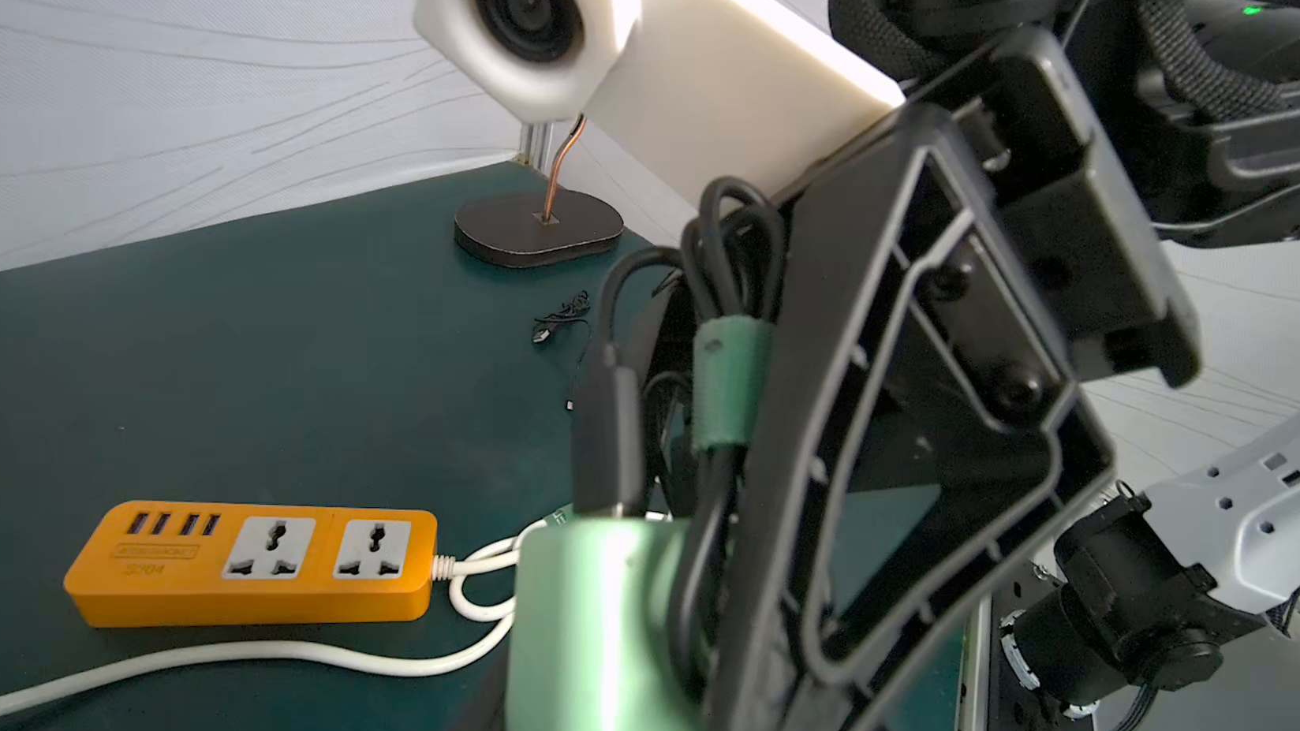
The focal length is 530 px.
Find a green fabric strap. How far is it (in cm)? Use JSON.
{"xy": [730, 363], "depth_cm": 7.8}
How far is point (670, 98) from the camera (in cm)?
9.7
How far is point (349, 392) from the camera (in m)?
0.400
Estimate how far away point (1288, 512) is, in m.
0.269
